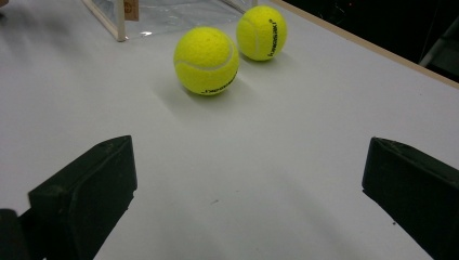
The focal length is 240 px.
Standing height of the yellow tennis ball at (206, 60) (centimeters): 6.5
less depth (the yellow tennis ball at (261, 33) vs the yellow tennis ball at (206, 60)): yellow tennis ball at (206, 60)
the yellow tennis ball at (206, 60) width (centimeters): 6.2
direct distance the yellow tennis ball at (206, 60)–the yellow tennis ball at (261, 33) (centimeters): 10.4
